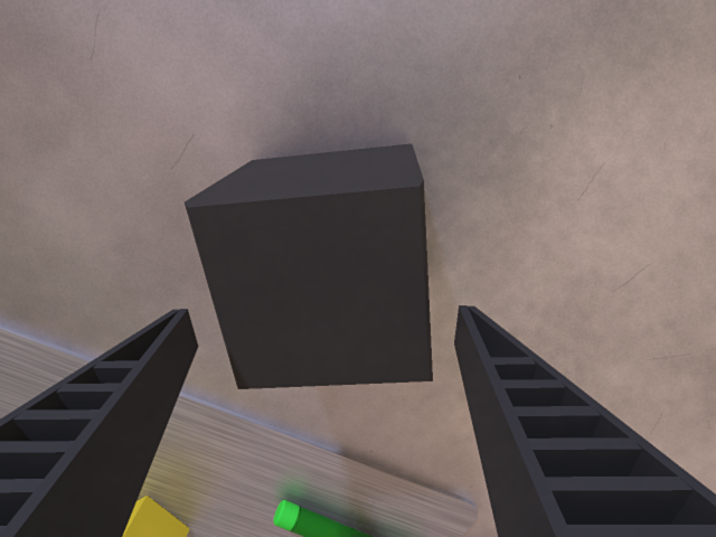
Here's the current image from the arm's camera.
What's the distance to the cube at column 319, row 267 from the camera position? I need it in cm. It's about 9.8 centimetres away.
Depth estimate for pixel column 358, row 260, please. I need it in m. It's roughly 0.096 metres from the lens.
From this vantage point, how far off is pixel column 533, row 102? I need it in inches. Approximately 5.1 inches.
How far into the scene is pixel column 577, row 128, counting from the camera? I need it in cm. It's 13.1 centimetres away.
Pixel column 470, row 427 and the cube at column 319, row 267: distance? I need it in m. Close to 0.126 metres.
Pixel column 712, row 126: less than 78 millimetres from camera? Nope
